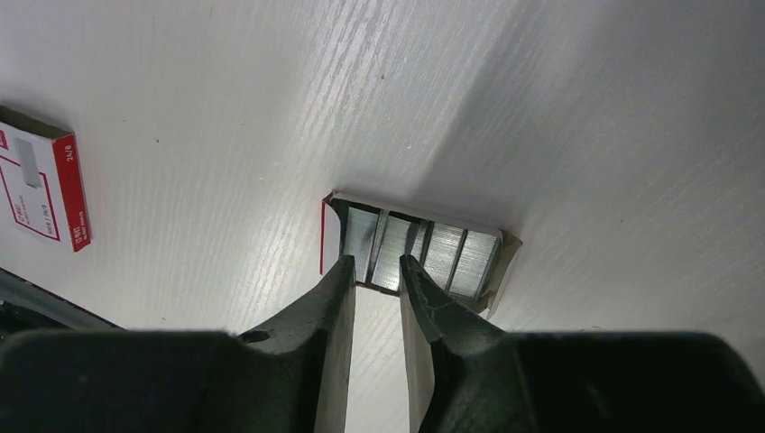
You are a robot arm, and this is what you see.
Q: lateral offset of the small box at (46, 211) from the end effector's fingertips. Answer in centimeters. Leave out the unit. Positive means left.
16
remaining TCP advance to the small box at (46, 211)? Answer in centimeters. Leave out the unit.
4
